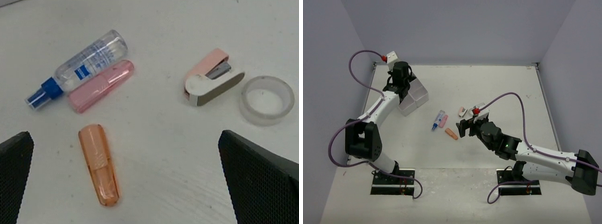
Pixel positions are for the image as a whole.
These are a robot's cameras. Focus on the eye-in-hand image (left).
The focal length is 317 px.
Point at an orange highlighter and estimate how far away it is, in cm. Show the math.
Location: (99, 164)
Opposite edges: (90, 125), (109, 206)
Apparent size = sqrt((109 - 90)^2 + (206 - 125)^2) = 83 px
Physical size: about 8.4 cm
Depth = focal length * physical size / apparent size = 317 * 8.4 / 83 = 32.1 cm
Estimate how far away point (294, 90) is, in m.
0.335
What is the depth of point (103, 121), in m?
0.351
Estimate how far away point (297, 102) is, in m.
0.328
